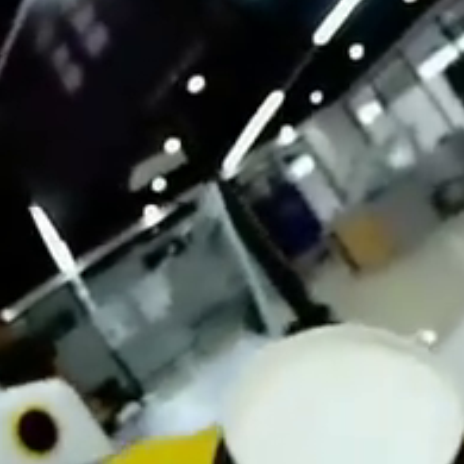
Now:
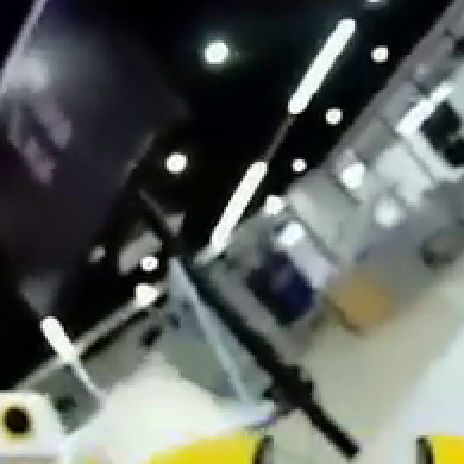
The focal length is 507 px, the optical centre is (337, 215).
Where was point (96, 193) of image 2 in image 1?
[121, 107]
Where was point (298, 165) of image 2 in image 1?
[316, 97]
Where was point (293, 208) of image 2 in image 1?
[306, 140]
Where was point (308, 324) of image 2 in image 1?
[312, 259]
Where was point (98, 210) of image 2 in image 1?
[121, 125]
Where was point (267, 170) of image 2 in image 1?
[284, 99]
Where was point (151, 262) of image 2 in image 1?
[160, 183]
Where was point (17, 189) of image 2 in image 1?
[39, 98]
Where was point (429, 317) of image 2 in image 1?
[433, 263]
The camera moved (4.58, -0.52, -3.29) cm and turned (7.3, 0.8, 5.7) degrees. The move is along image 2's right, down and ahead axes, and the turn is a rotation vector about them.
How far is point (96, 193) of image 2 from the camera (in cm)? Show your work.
Same point in image 1: (121, 107)
Lens distortion: too large to triangulate
Estimated depth: about 70.9 cm
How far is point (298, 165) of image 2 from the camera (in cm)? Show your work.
Same point in image 1: (316, 97)
Lens distortion: small
Without the rotation = (316, 97) rotated by (-7.3, -0.8, -5.7) degrees = (301, 166)
Shift in x = 301 - 298 = 3 px, too small to triangulate
Estimated depth: about 567.1 cm
